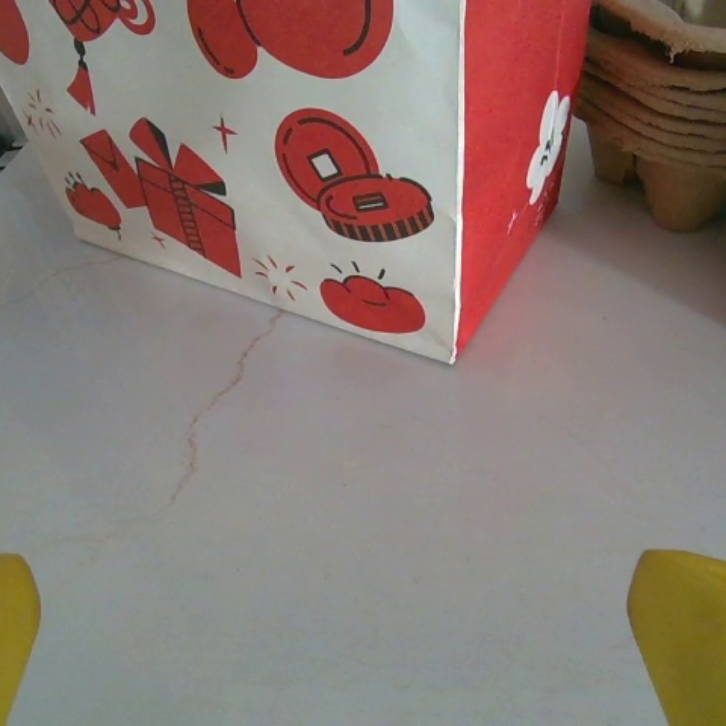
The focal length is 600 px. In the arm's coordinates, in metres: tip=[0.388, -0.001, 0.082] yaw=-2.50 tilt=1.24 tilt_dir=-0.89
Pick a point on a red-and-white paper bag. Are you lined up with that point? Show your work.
Red-and-white paper bag: at (289, 150)
Where the gripper would land if lowered straight down: (367, 710)
Error right in the image: about -0.009 m
Error up in the image: about 0.129 m
Image right, in the arm's axes = (cos(yaw), sin(yaw)) = (cos(-2.50), sin(-2.50)) = (-0.801, -0.598)
Image up, in the arm's axes = (-sin(yaw), cos(yaw)) = (0.598, -0.801)
Move = error right * image right + error up * image up = -0.009 * (-0.801, -0.598) + 0.129 * (0.598, -0.801) = (0.084, -0.098) m
Goal = tip + move = (0.388, -0.001) + (0.084, -0.098) = (0.472, -0.099) m
Distance to move = sqrt(0.084^2 + (-0.098)^2) = 0.129 m
Lined up (within 0.02 m)? 0.129 >= 0.02, so no
